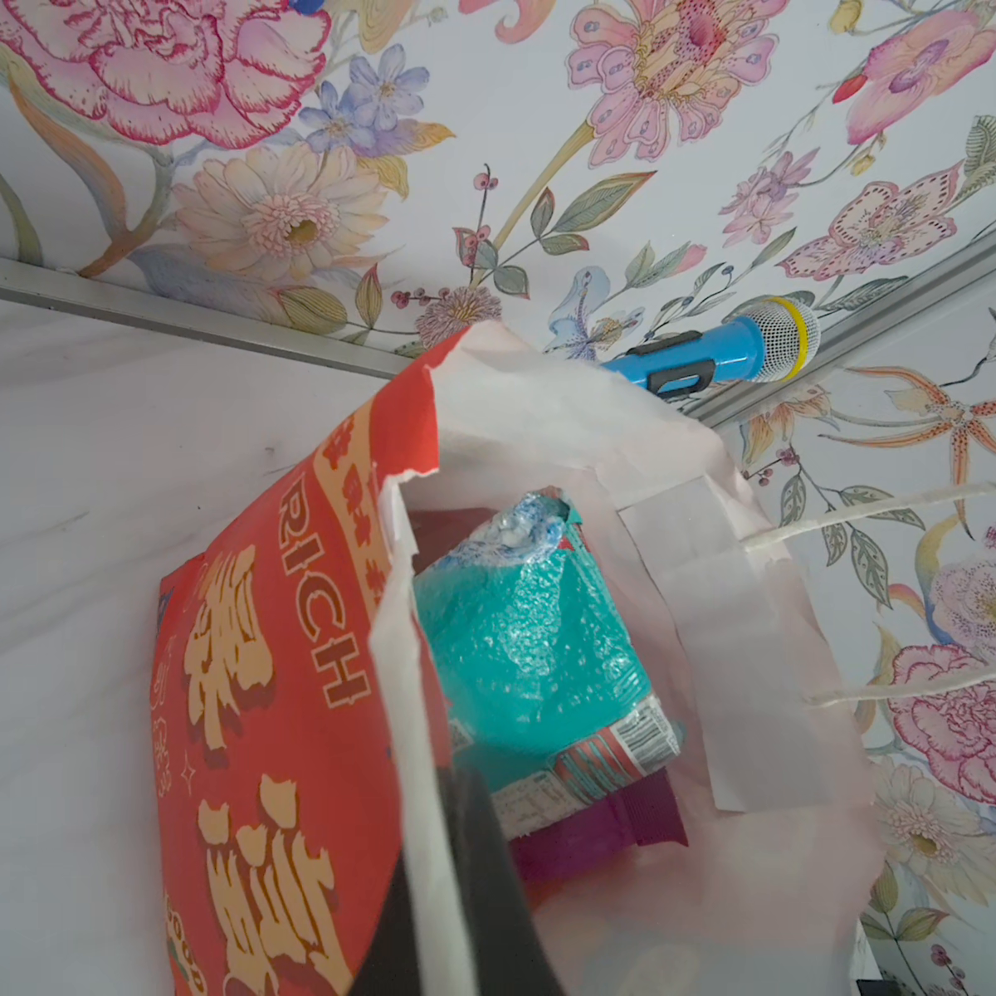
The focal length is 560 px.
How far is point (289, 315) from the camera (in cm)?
46.4
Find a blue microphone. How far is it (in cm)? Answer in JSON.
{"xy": [763, 347], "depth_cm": 35.5}
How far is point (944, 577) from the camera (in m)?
0.629
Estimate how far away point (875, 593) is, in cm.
67.8
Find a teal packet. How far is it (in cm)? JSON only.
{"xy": [563, 731], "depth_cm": 17.9}
